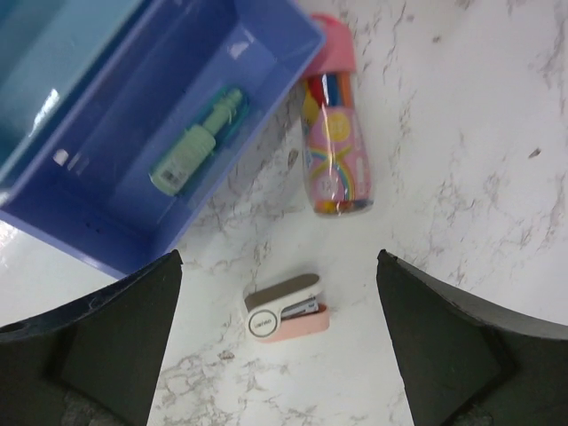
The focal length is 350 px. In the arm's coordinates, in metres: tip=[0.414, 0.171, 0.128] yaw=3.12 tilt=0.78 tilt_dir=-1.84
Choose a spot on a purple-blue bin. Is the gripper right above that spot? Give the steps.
Purple-blue bin: pixel (85, 197)
Where the gripper would land: (241, 224)
Offset right in the image ≈ -0.105 m
Offset up in the image ≈ 0.023 m
Image right, in the arm's axes = (cos(yaw), sin(yaw)) = (cos(3.12), sin(3.12)) = (-1.000, 0.022)
Image up, in the arm's axes = (-sin(yaw), cos(yaw)) = (-0.022, -1.000)
Move = offset right × image right + offset up × image up = -0.105 × (-1.000, 0.022) + 0.023 × (-0.022, -1.000) = (0.104, -0.025) m
Goal = tip + move = (0.414, 0.171) + (0.104, -0.025) = (0.518, 0.146) m
Distance to move = √(0.104² + (-0.025)²) = 0.107 m
Lined up (within 0.02 m)? 0.107 ≥ 0.02, so no
